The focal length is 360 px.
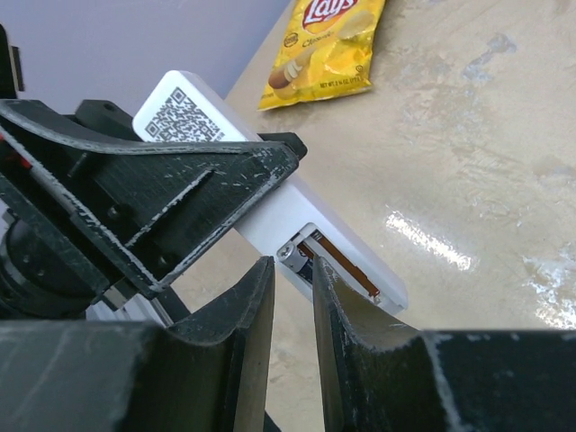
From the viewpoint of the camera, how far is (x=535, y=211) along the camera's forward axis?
0.981ft

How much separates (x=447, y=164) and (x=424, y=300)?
0.136 meters

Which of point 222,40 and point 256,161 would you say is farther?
point 222,40

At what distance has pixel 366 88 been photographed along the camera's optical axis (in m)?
0.420

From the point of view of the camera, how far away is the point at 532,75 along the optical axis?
0.335 meters

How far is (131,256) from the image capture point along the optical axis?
147 millimetres

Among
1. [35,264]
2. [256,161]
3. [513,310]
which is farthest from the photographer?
[513,310]

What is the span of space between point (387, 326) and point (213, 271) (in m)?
0.416

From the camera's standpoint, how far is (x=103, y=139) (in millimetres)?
147

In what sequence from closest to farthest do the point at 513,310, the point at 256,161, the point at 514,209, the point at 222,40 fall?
the point at 256,161
the point at 513,310
the point at 514,209
the point at 222,40

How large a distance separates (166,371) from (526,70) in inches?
16.38

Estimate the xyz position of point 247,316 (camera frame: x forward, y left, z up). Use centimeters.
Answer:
(8.6, 1.1, -2.3)

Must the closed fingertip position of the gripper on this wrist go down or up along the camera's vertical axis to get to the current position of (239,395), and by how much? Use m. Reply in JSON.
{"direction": "down", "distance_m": 0.018}

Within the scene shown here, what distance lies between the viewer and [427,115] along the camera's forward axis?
0.379 metres

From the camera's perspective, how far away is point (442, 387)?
0.106 ft

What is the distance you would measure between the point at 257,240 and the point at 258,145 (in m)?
0.044

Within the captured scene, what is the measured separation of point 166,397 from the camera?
0.138ft

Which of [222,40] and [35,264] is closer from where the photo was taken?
[35,264]

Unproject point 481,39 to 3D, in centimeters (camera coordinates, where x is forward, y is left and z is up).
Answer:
(37.4, -20.0, 19.5)

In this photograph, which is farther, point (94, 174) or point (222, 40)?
point (222, 40)

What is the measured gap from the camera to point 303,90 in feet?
1.463

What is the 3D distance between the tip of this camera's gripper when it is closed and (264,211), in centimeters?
2.7

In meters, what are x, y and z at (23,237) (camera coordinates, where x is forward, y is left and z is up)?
(0.167, 0.130, -0.007)

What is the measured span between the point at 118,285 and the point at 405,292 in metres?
0.130

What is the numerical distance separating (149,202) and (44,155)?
0.045 metres

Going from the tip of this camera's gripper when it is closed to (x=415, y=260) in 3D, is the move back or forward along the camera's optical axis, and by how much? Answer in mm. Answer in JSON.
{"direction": "forward", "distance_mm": 190}

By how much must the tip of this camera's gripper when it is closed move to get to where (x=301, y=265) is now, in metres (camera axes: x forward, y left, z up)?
(0.013, -0.004, -0.002)
